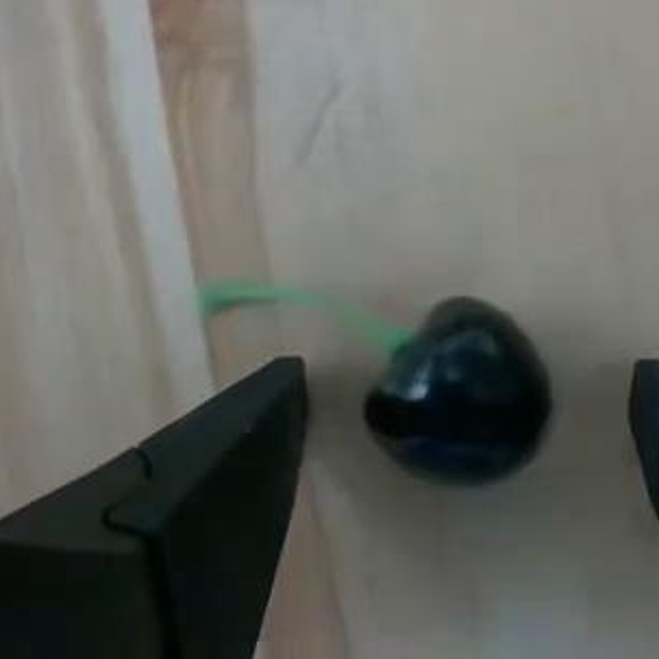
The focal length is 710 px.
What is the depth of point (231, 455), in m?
0.074
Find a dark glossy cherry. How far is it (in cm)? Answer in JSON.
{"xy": [459, 401], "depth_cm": 9.8}
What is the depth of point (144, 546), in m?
0.056
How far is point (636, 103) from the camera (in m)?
0.121
